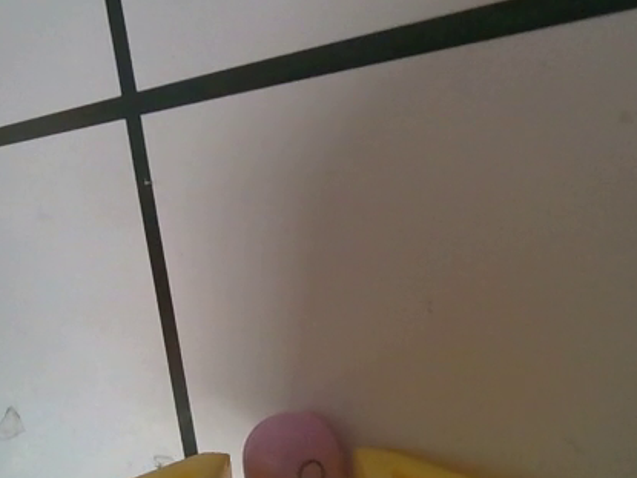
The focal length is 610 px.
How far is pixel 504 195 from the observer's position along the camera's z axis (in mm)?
75

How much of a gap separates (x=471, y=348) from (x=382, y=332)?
0.042 ft

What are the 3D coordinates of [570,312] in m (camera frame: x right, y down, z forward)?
(0.030, 0.009, 0.074)

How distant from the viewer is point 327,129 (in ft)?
0.282

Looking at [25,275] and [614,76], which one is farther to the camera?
[25,275]

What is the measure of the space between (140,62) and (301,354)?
5.6 cm

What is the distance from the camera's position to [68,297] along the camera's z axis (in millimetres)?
125

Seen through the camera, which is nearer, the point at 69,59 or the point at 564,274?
the point at 564,274

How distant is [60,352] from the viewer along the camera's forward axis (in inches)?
5.12

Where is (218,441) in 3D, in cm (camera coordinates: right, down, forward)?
(-1.8, 3.7, 10.9)

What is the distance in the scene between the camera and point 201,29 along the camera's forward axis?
0.307ft

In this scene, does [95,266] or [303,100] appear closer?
[303,100]

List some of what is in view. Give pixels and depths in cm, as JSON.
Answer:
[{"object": "tile", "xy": [435, 237], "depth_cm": 8.1}]

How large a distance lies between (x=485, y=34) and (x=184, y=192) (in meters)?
0.054

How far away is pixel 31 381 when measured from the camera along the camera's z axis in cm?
13.9

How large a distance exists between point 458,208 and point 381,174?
0.011m

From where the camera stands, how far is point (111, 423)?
0.125m

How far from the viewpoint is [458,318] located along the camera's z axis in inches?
3.20
